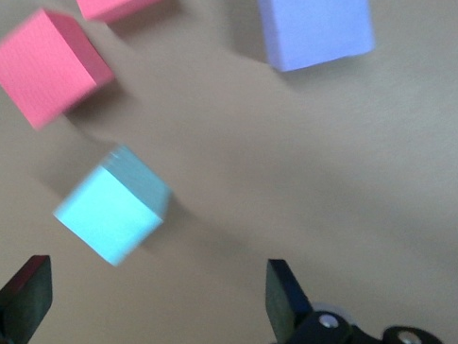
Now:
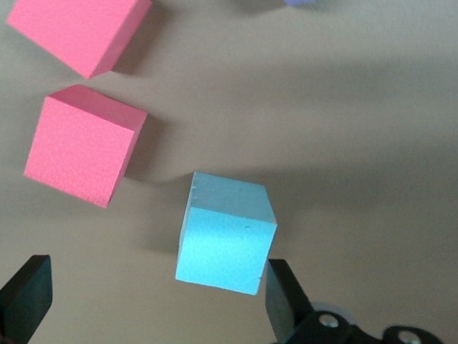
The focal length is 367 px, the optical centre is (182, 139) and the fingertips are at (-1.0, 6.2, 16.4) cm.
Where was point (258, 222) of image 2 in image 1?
[148, 210]
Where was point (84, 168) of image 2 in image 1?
[37, 87]
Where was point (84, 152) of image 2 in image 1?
[45, 74]
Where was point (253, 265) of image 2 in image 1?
[124, 240]
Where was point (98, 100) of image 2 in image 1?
[81, 40]
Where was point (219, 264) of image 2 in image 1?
[98, 224]
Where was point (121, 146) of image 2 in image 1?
[77, 87]
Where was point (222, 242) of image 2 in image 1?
[110, 208]
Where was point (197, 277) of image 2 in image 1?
[74, 225]
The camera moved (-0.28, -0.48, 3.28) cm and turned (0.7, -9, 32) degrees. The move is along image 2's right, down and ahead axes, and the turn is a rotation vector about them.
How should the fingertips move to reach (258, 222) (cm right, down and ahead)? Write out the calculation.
In image 1: (148, 210)
Lens distortion: small
With the camera's turn undone = (148, 210) rotated by (-0.7, 9, -32) degrees = (247, 206)
Parallax in y = 206 - 222 = -16 px
Pixels from centre = 206 - 139 = 67 px
Depth = (focal length × move down - pixels from centre × move ahead) / parallax = (367 × (-0.48) - 67 × 3.28) / (-16) = (-176.16 - 219.76) / (-16) = -395.92 / (-16) = 24.7 cm
Right of the camera = (x - centre x) × depth / focal length = (258 - 182) × 24.7 / 367 = 5.1 cm
Down from the camera = (y - centre y) × depth / focal length = (222 - 139) × 24.7 / 367 = 5.6 cm
From the fingertips = (right, down, depth) - fingertips = (5.1, 5.6, 24.7) - (-1.0, 6.2, 16.4) = (6.1, -0.6, 8.3) cm
Between the fingers? no
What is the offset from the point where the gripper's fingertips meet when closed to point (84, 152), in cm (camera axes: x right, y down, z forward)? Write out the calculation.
In image 1: (45, 74)
Lens distortion: small
With the camera's turn undone = (45, 74) rotated by (-0.7, 9, -32) degrees = (93, 145)
Parallax in x = 93 - 84 = 9 px, too small to triangulate
Estimated depth ≈ 23.9 cm
Right of the camera = (x - centre x) × depth / focal length = (84 - 182) × 23.9 / 367 = -6.4 cm
Down from the camera = (y - centre y) × depth / focal length = (152 - 139) × 23.9 / 367 = 0.8 cm
From the fingertips = (right, down, depth) - fingertips = (-6.4, 0.8, 23.9) - (-1.0, 6.2, 16.4) = (-5.4, -5.4, 7.5) cm
Between the fingers? no
